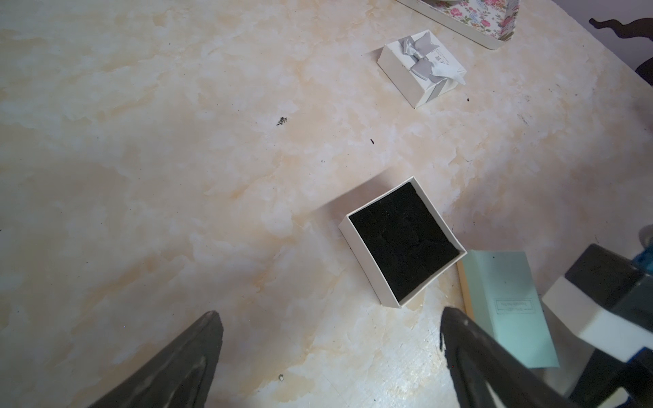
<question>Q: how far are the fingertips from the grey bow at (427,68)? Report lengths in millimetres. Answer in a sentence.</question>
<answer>Measured from the fingertips, the grey bow at (427,68) is 273 mm away.</answer>
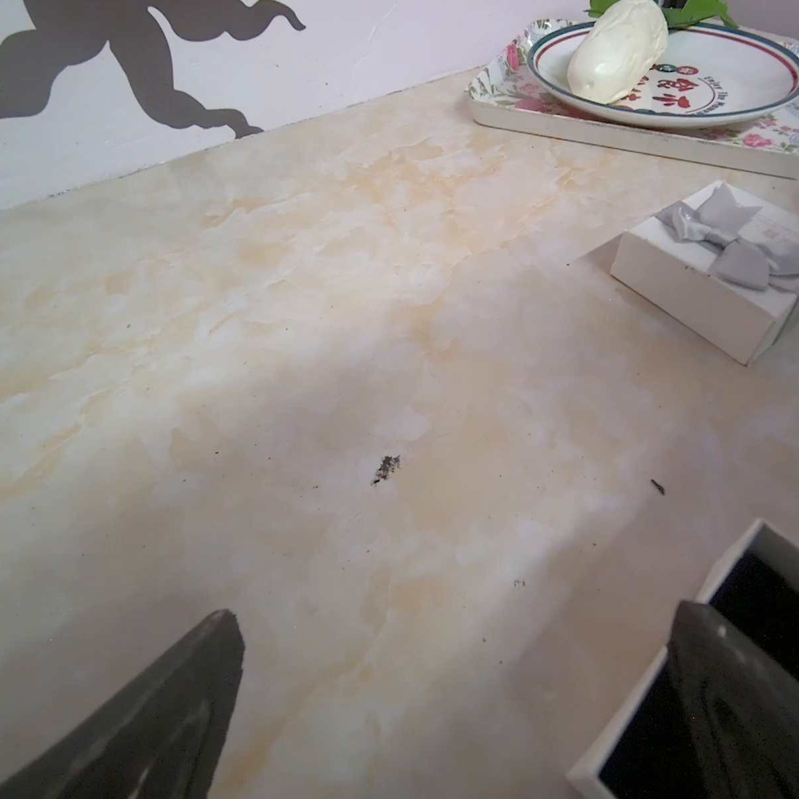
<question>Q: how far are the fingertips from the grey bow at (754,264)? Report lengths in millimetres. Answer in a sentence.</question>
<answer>Measured from the fingertips, the grey bow at (754,264) is 191 mm away.</answer>
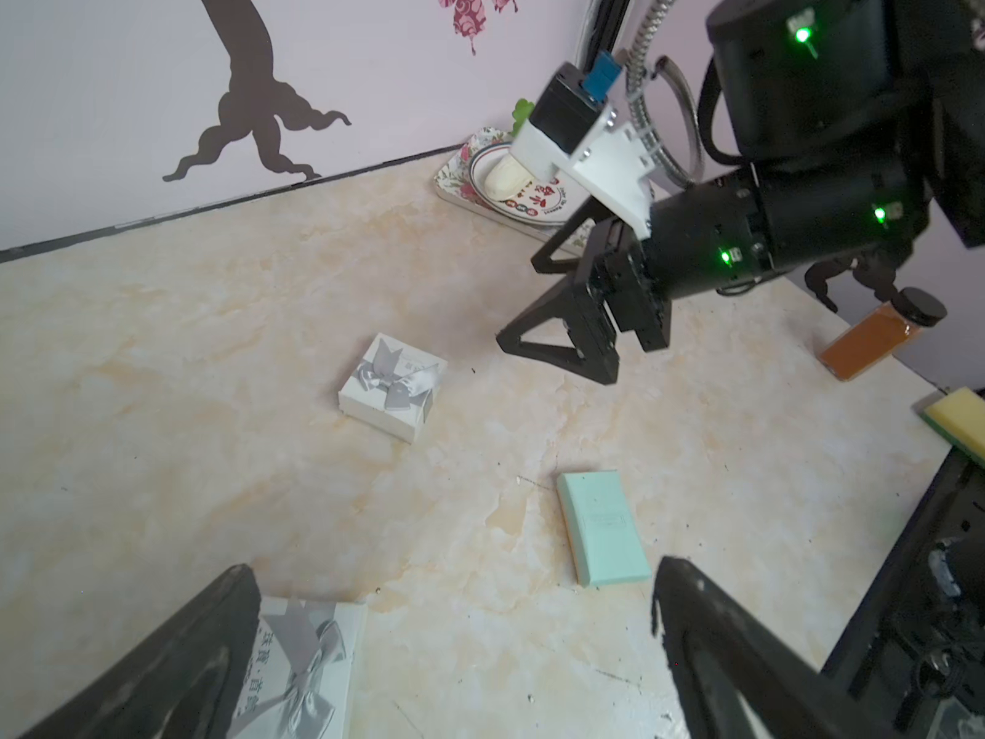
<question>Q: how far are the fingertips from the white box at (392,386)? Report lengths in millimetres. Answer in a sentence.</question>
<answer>Measured from the fingertips, the white box at (392,386) is 283 mm away.</answer>
